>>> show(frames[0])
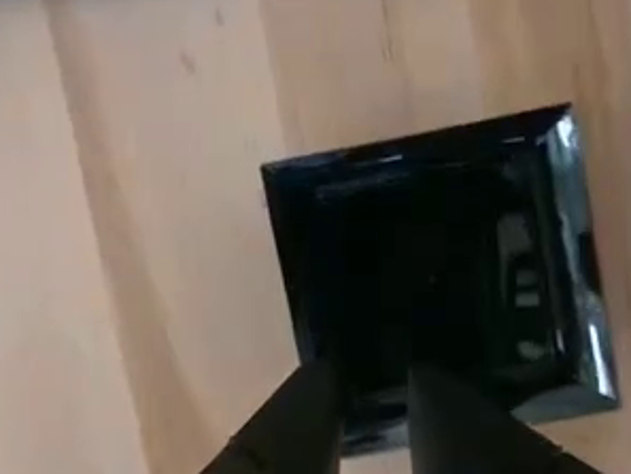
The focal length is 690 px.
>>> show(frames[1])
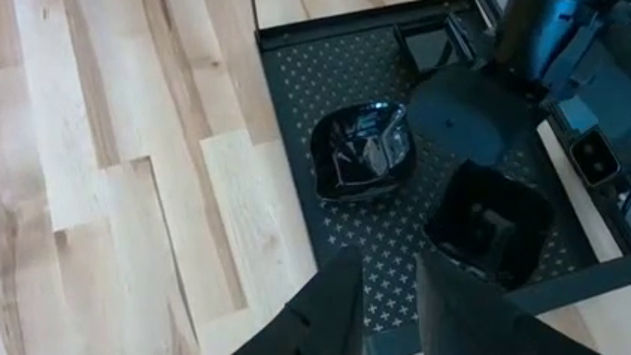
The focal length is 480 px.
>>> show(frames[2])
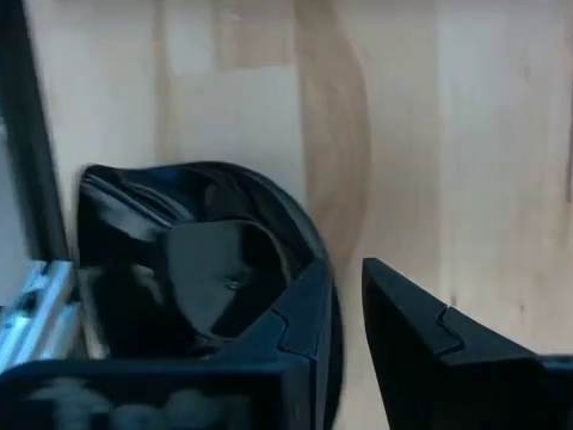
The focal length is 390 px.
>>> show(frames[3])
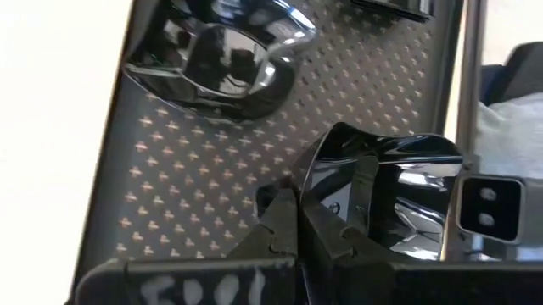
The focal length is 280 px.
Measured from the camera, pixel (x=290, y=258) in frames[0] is 14.3 centimeters away.
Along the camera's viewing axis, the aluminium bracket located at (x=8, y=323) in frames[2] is 15.4 centimeters out.
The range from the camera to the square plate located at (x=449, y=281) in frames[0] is 14.4 centimeters.
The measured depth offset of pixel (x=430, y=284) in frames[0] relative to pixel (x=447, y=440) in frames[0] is 6.3 centimeters.
